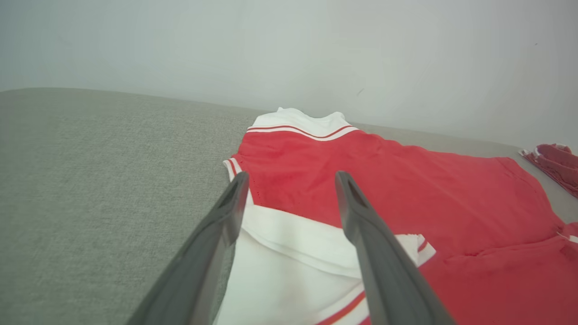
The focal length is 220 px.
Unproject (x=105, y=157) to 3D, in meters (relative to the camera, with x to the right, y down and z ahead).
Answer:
(-0.172, -0.014, 0.197)

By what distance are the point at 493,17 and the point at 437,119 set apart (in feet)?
0.806

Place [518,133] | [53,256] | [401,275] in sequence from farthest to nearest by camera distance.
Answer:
[518,133] > [53,256] > [401,275]

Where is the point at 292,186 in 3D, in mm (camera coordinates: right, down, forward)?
(3, 14, 226)

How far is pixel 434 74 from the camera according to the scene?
50.8 cm

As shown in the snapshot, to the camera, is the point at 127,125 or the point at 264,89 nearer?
the point at 127,125

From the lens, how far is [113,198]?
169mm

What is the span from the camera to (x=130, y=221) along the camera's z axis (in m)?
0.160

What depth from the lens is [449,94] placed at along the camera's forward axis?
1.802ft

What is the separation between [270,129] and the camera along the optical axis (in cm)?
29.1

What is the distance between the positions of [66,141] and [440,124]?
769 millimetres

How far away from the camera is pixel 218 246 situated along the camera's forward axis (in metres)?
0.074

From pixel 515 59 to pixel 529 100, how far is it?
17.8cm

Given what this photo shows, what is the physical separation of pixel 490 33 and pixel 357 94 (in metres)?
0.316

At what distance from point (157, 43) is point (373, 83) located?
1.487 feet

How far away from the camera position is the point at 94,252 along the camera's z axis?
0.139m

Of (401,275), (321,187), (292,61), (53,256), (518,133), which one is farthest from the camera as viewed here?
(518,133)

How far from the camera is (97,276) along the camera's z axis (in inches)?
5.16

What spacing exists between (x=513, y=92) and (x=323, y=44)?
0.562 m

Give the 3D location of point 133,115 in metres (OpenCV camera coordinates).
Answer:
(-0.188, -0.069, 0.255)

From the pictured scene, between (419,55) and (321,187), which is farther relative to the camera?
(419,55)

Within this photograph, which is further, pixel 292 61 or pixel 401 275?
pixel 292 61

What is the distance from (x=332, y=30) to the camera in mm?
421
